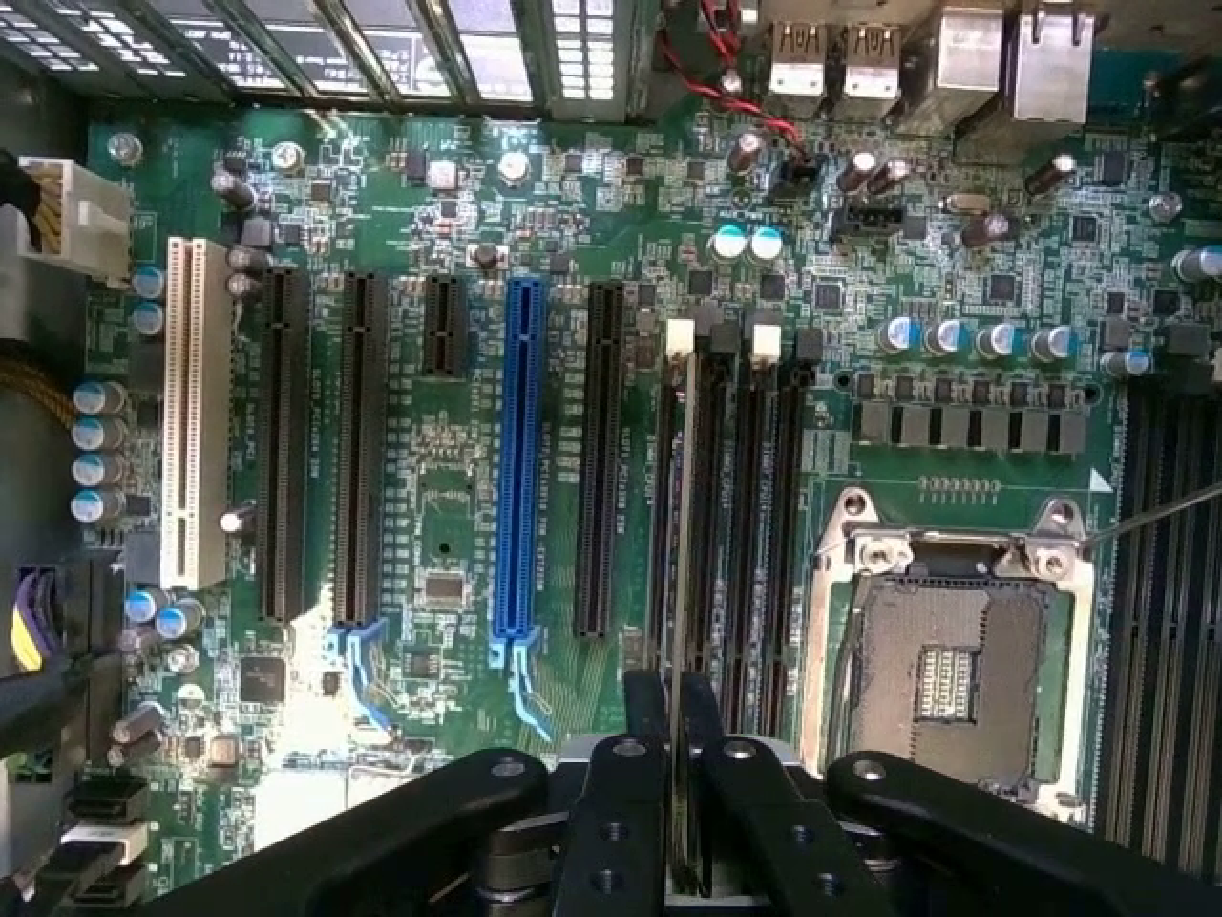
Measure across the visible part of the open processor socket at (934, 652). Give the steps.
Physical size ≈ 7.6 cm
Edge pixels: (806, 646), (1086, 660)
Size in the image = √((1086 − 806)² + (660 − 646)²) = 280 px
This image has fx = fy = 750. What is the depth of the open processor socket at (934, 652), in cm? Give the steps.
Distance from the camera = focal length × physical size / size in the image = 750 × 7.6 / 280 = 20.4 cm
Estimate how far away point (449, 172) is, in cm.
19.2
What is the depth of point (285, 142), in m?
0.19
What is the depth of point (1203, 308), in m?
0.20
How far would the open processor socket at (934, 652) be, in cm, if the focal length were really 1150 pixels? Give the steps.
Distance from the camera = focal length × physical size / size in the image = 1150 × 7.6 / 280 = 31.2 cm
